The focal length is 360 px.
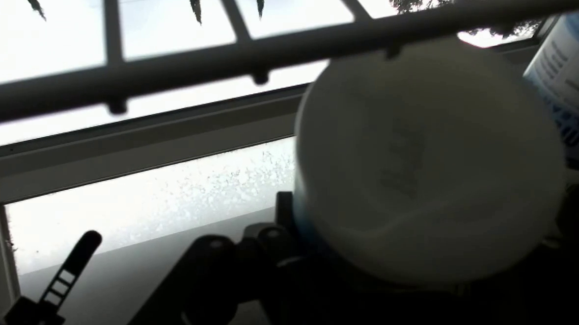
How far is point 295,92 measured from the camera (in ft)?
1.64

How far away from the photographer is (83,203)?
0.47 metres

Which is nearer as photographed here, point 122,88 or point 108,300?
point 122,88

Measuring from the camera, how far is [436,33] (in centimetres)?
6.8

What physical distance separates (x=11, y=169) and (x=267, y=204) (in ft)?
1.07

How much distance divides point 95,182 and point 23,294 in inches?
6.25

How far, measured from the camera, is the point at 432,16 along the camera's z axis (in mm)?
66

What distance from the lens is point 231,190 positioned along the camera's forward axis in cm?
50.7

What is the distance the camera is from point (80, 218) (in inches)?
18.47

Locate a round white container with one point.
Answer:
[425, 158]

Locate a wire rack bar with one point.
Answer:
(189, 64)

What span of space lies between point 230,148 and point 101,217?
19.3cm

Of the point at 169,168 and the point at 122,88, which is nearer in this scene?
the point at 122,88

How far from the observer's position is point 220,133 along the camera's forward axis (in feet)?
1.63

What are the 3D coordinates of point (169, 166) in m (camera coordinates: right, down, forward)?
(-0.167, 0.006, 0.501)

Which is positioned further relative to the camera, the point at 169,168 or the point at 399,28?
the point at 169,168

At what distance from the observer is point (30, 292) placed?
0.44 meters

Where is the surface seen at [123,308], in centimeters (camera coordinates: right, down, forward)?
(-21.4, 18.9, 45.8)

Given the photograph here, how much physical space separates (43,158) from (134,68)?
482 millimetres
